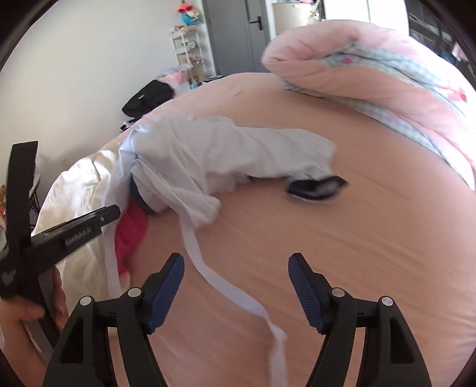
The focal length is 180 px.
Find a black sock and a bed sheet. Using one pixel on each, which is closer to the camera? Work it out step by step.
Black sock: pixel (315, 185), depth: about 23.3 cm
Bed sheet: pixel (341, 253), depth: about 18.8 cm
Depths: 18.8 < 23.3
Closer to the camera: bed sheet
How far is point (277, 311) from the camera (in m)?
0.158
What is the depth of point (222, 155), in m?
0.237
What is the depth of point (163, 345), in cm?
13.9
